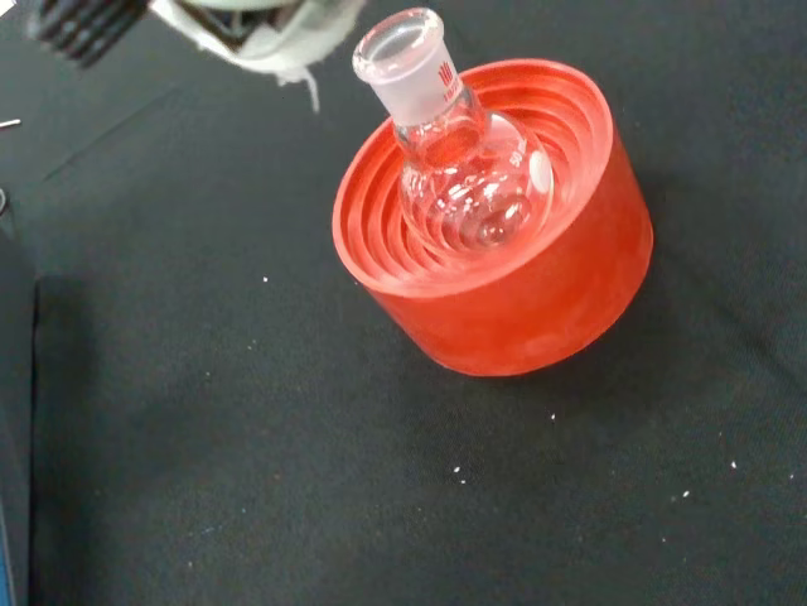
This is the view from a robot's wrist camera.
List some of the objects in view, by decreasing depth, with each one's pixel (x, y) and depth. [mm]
clear glass flask: [473, 178], 230 mm
red flask stand: [534, 303], 220 mm

